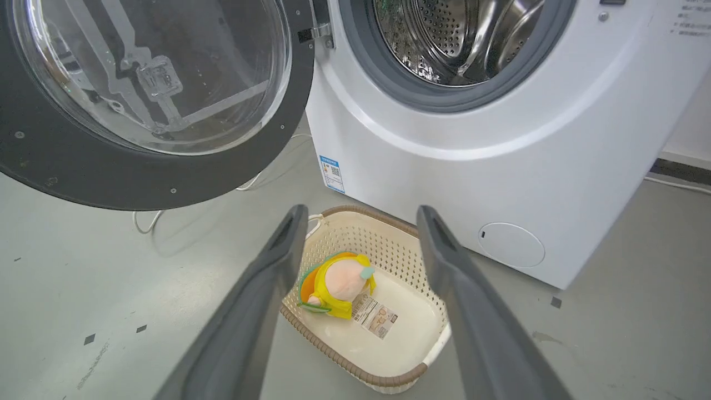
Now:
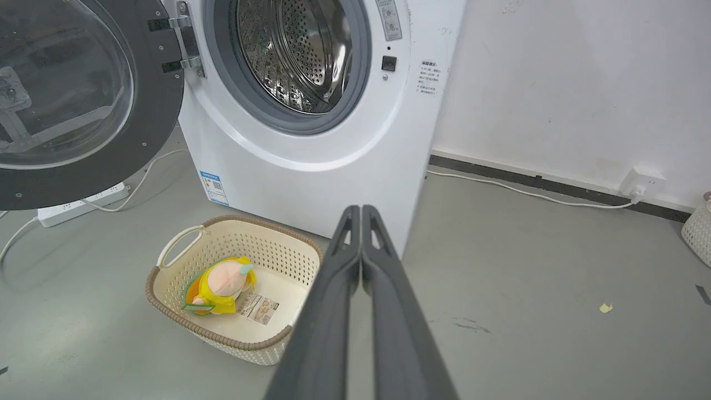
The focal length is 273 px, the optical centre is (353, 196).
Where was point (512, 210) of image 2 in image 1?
out of view
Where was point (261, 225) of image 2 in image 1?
[385, 221]
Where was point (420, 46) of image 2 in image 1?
out of view
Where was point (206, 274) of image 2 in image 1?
[323, 270]
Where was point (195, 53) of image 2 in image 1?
[326, 20]
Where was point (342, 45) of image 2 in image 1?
[492, 3]
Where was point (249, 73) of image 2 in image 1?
[381, 43]
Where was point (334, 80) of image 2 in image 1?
[474, 50]
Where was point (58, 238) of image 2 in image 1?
[197, 211]
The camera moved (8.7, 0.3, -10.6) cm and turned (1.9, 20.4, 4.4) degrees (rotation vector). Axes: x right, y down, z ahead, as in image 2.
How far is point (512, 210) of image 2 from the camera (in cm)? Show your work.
In image 1: out of view, so can't triangulate
Depth by eye ≈ 92.1 cm
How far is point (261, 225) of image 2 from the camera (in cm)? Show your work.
In image 1: (385, 221)
Lens distortion: small
Corrected for the turn = (385, 221) rotated by (-1.9, -20.4, -4.4) degrees = (289, 232)
Parallax in x = 289 - 261 = 28 px
Pixels from centre = 289 - 353 = -64 px
Depth = (focal length × move right - pixels from centre × move ahead) / parallax = (273 × 8.7 - (-64) × (-10.6)) / 28 = (2375.1 - 678.4) / 28 = 1696.7 / 28 = 60.6 cm
